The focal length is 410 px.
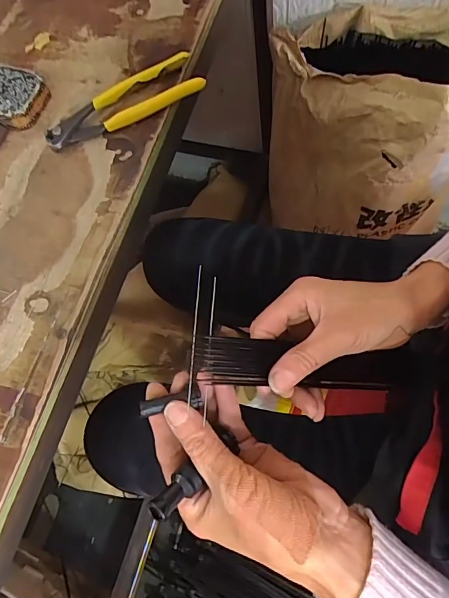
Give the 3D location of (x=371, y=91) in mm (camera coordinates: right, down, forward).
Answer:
(202, -285, 561)

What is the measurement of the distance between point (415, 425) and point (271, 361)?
19.4 centimetres

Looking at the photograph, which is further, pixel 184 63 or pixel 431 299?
pixel 184 63

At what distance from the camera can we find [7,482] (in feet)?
1.033

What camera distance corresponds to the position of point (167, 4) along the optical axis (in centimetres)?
45.0

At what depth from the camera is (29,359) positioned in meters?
0.345

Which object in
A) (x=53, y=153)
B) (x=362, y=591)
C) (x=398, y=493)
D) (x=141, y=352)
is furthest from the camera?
(x=141, y=352)

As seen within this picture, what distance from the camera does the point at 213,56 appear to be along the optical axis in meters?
0.761

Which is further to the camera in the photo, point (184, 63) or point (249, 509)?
point (184, 63)

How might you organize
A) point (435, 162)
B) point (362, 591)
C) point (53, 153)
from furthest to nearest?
point (435, 162) > point (53, 153) > point (362, 591)

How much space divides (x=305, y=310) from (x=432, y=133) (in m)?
0.380

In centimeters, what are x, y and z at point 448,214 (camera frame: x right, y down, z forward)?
(56.5, -21.4, 103.0)

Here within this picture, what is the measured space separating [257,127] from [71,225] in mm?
676

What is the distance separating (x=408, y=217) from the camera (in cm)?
70.3

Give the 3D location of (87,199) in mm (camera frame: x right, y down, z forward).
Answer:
(-132, -96, 395)

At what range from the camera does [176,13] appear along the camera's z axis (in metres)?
0.446

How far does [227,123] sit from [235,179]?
15.6 centimetres

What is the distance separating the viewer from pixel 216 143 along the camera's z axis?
101.8 centimetres

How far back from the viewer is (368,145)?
59.8 cm

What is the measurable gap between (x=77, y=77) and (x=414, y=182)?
47.3 centimetres

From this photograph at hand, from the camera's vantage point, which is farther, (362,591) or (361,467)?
(361,467)

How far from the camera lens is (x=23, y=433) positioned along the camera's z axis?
1.067 ft

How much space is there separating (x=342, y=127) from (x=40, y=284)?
0.483 meters
